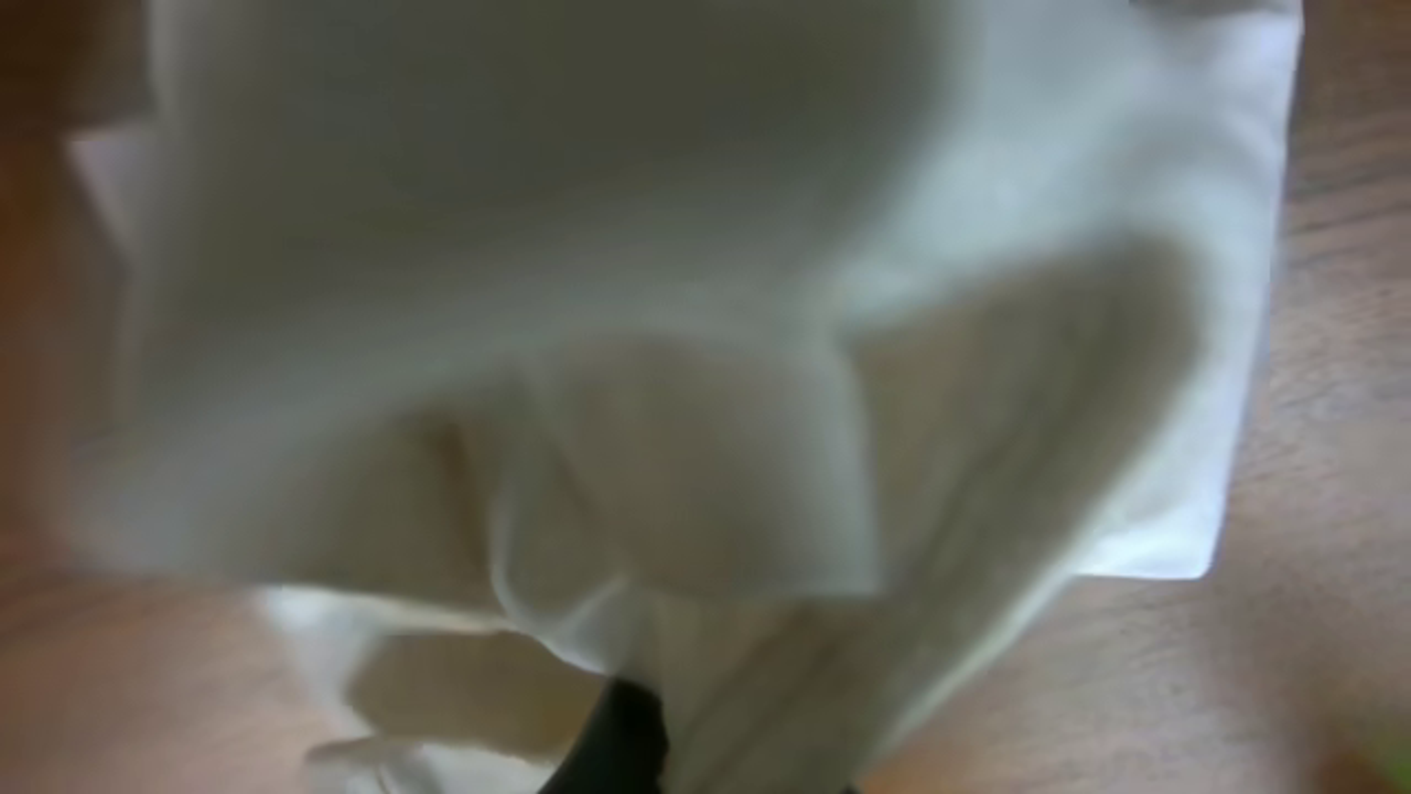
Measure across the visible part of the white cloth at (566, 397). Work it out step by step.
Actual size ≈ 31.6 cm
Edges: (120, 397), (1242, 397)
Apparent size = 1242 − 120 = 1122 px
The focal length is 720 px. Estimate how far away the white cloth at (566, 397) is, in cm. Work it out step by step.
Depth = focal length × actual size / apparent size = 720 × 31.6 / 1122 = 20.3 cm
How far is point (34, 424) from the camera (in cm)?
19.0
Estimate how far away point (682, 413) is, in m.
0.192
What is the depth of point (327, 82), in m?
0.166
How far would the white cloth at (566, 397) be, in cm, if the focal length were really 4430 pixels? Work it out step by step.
Depth = focal length × actual size / apparent size = 4430 × 31.6 / 1122 = 124.8 cm
